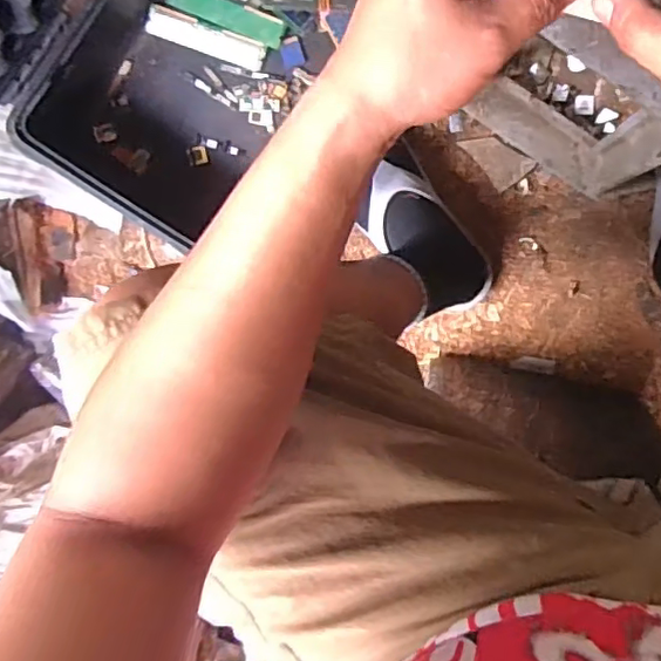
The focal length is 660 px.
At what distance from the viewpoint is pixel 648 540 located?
1.267 feet

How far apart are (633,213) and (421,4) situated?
0.59 metres

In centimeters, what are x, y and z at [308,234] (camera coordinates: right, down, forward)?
(-0.7, -4.3, 28.7)

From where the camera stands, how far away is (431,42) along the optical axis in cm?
24.0

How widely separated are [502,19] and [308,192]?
0.349ft

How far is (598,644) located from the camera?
315 millimetres

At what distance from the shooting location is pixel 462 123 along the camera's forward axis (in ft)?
2.45

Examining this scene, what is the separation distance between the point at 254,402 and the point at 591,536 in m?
0.22

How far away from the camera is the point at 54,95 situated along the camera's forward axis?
708 mm

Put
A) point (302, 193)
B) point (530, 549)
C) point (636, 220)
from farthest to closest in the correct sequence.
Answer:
1. point (636, 220)
2. point (530, 549)
3. point (302, 193)

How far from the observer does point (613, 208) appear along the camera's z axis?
0.73m

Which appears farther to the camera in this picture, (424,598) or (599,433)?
(599,433)

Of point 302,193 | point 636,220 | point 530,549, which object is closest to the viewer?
point 302,193

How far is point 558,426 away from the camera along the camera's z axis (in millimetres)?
810

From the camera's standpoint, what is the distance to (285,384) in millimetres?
320

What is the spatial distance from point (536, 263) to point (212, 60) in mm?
444

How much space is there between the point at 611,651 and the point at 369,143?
0.838 feet

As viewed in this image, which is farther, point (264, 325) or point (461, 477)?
point (461, 477)

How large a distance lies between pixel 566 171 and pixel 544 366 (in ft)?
0.81

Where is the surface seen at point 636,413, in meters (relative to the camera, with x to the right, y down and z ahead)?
(0.380, 0.101, 0.781)

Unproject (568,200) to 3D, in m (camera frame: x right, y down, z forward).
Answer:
(0.288, -0.155, 0.739)

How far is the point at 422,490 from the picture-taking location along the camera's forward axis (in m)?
0.40
